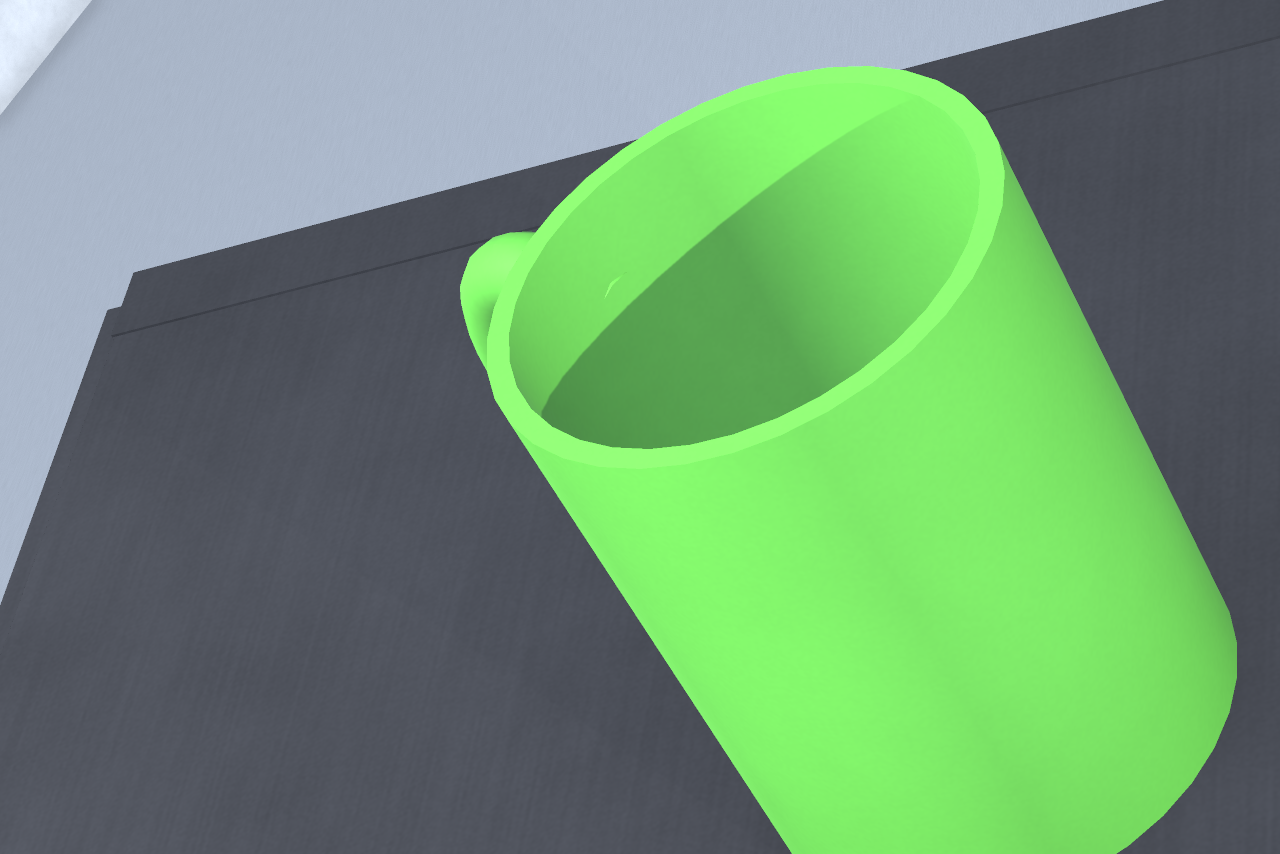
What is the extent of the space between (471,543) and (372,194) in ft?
9.507

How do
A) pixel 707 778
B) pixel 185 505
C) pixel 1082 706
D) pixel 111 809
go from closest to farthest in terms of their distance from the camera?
pixel 1082 706 < pixel 707 778 < pixel 111 809 < pixel 185 505

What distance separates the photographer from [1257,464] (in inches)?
18.32

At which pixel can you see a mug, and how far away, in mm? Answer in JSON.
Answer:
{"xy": [890, 523], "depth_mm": 388}

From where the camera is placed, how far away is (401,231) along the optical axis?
1.950 feet

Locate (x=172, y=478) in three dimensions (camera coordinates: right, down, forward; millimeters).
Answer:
(-78, 9, 573)

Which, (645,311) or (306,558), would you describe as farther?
(306,558)

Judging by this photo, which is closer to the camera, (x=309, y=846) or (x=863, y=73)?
(x=863, y=73)

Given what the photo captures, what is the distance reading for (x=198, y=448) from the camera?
57.6cm

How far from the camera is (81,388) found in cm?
60.4

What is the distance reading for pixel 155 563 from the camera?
0.559m

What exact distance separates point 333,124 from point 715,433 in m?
3.110

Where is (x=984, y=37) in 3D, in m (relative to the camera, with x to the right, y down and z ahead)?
(0.315, -0.356, 3.143)

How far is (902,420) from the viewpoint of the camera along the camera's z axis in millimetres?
382

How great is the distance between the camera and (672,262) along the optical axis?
437mm

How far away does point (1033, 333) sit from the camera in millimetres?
394

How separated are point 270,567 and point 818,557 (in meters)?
0.174

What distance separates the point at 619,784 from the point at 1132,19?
0.514 ft
